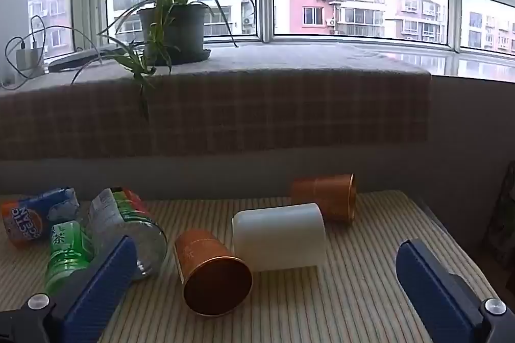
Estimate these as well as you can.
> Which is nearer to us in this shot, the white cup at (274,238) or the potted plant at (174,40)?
the white cup
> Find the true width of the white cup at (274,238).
7.0 cm
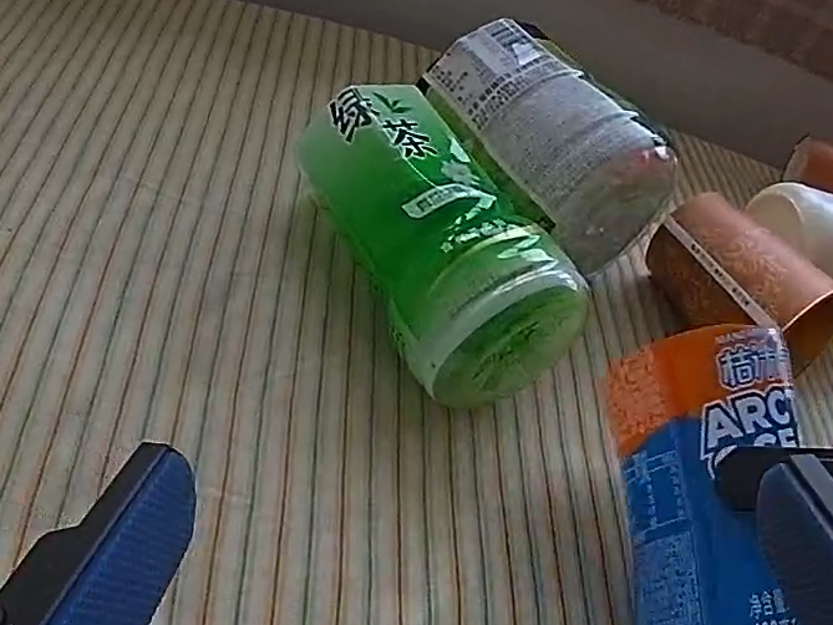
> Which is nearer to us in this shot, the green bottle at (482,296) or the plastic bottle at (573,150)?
the green bottle
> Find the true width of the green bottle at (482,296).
5.4 cm
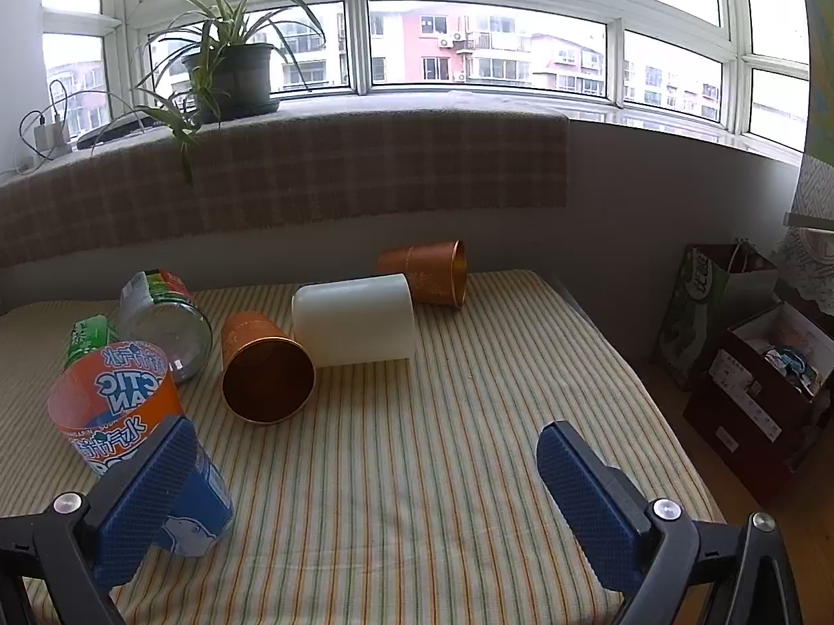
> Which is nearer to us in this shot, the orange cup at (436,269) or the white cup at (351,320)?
the white cup
